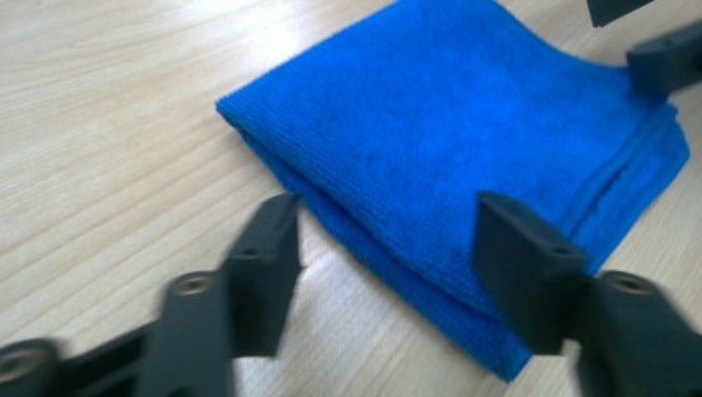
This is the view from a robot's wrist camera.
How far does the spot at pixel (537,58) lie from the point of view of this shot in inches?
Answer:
In this image, the depth of the spot at pixel (537,58) is roughly 7.3 inches.
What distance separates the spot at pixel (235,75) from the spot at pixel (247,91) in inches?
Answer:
The straight-line distance between the spot at pixel (235,75) and the spot at pixel (247,91) is 1.7 inches.
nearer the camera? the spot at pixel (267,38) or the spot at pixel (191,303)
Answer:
Checking the spot at pixel (267,38) against the spot at pixel (191,303), the one with less depth is the spot at pixel (191,303).
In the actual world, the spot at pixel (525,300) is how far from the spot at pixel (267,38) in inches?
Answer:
The actual distance between the spot at pixel (525,300) and the spot at pixel (267,38) is close to 7.4 inches.
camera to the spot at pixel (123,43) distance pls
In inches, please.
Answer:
The distance from the camera to the spot at pixel (123,43) is 7.6 inches.
